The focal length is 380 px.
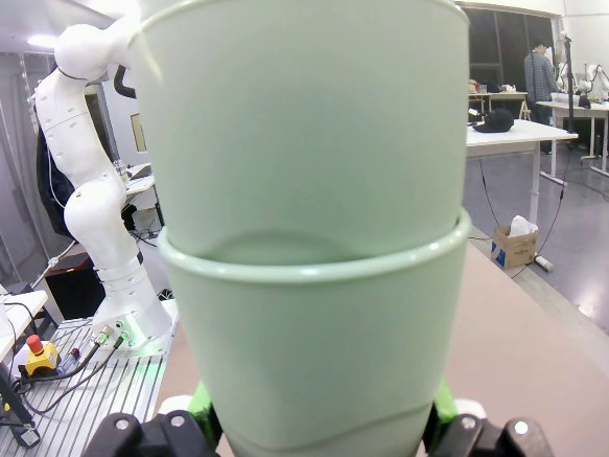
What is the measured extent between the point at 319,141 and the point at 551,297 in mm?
2361

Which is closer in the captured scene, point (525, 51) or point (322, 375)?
point (322, 375)

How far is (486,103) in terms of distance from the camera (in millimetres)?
5786

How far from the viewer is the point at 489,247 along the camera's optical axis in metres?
2.54

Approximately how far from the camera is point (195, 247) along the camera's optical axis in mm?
75

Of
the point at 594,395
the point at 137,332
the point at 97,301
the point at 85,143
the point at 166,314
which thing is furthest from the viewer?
the point at 97,301

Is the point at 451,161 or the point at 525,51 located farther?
the point at 525,51

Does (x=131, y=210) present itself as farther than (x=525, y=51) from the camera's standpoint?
No

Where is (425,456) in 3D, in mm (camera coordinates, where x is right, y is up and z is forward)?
(125, -231, 320)

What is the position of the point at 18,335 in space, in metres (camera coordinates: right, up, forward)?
(-0.746, -0.266, 0.748)

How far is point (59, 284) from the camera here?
195.8cm

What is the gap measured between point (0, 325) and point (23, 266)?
3435 millimetres

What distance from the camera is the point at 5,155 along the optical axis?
10.249ft

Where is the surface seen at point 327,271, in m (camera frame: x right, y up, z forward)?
(0.004, -0.008, 0.067)

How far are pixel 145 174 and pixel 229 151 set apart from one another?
9.379 feet

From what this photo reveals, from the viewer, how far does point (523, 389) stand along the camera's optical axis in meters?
0.38

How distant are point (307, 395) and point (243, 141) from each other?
55 millimetres

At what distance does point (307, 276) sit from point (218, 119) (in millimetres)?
32

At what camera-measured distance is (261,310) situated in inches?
2.76

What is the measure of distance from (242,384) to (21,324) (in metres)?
1.04

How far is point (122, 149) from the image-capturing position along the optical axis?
3.83 meters

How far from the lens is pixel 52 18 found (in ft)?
9.56

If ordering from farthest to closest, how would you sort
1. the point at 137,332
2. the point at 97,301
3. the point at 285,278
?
the point at 97,301 → the point at 137,332 → the point at 285,278
